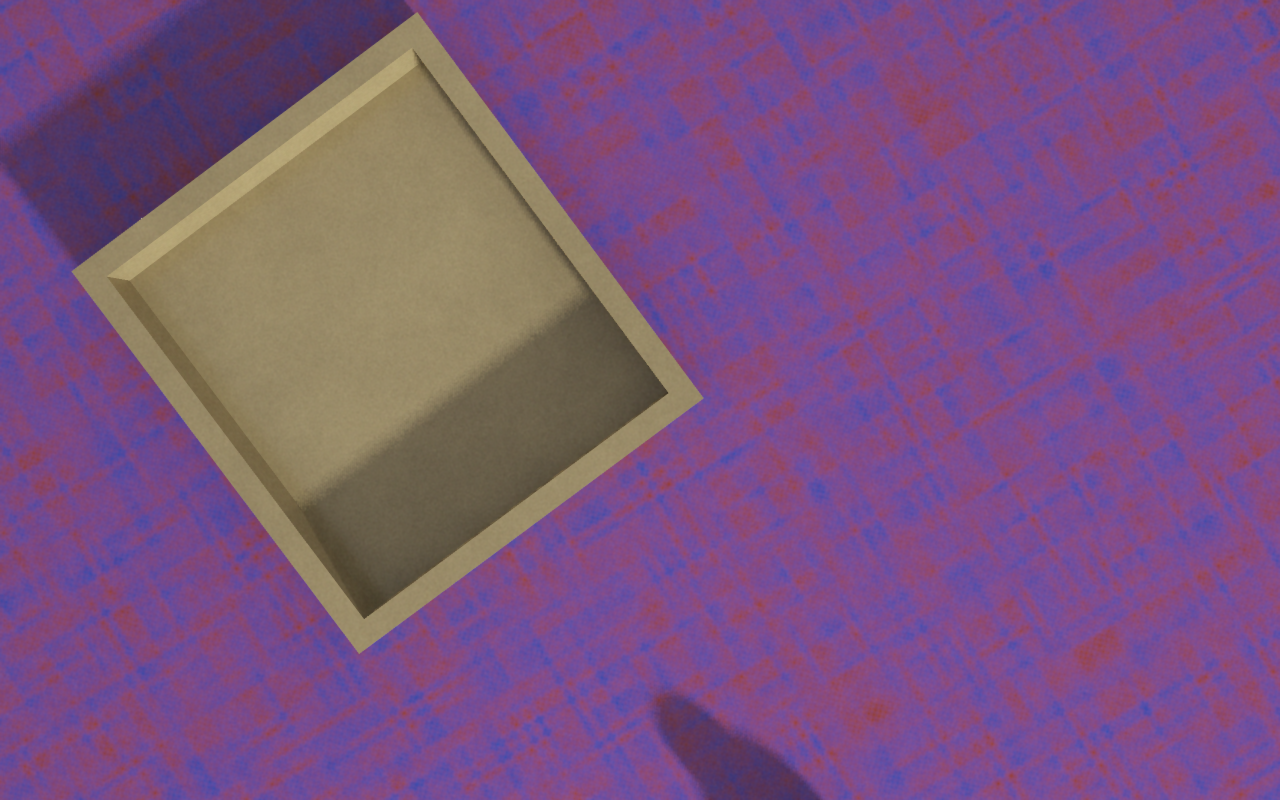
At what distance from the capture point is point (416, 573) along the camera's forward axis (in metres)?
0.322

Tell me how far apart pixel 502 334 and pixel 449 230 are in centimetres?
2.9

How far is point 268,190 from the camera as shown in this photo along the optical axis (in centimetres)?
32.0

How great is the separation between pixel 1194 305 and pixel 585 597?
0.551ft

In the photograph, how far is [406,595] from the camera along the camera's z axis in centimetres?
30.9

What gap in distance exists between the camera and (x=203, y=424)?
308 mm

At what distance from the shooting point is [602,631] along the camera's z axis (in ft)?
1.069

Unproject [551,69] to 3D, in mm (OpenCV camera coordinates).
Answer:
(-22, -82, 322)

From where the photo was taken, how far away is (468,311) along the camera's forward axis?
32.1 cm

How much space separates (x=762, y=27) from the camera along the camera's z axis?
32.2 centimetres

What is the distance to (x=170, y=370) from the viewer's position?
1.008 feet

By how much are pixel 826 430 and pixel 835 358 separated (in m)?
0.018

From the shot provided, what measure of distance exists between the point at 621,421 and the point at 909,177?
9.4 cm

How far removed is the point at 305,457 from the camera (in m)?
0.322

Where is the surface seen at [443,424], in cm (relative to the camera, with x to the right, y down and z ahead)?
(-4.8, 0.6, 32.1)

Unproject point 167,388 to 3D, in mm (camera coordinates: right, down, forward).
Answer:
(-111, -3, 307)

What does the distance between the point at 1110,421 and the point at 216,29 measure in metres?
0.242

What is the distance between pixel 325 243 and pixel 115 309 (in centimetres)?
5.1
